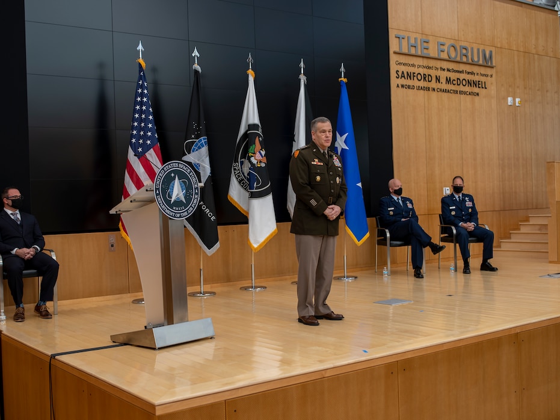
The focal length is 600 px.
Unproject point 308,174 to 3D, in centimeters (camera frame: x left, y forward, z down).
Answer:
(-21, 442, -26)

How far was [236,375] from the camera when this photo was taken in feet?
9.92

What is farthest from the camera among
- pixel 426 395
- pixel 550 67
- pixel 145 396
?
pixel 550 67

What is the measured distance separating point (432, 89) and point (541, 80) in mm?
2705

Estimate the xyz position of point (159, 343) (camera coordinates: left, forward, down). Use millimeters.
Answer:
(741, 3697, 817)

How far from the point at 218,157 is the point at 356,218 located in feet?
5.82

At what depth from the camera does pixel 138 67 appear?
621 cm

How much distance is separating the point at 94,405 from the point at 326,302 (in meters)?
2.57

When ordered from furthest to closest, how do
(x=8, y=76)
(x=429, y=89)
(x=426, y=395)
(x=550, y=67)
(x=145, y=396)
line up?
(x=550, y=67)
(x=429, y=89)
(x=8, y=76)
(x=426, y=395)
(x=145, y=396)

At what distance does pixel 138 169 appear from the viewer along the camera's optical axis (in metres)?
5.93

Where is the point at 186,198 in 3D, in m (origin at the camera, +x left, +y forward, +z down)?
(0.56, 3.65, -0.07)

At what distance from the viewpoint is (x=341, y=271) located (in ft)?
25.2

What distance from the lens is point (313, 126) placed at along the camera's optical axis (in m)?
4.43

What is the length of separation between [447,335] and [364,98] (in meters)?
4.97

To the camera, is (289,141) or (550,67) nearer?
(289,141)

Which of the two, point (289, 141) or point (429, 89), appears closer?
point (289, 141)

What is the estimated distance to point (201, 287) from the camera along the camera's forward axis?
6388 mm

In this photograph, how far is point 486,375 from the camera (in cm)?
368

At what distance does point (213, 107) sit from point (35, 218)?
2.38 m

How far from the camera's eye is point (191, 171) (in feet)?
12.1

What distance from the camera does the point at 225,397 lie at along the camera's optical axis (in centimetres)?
278

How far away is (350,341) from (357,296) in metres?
2.05
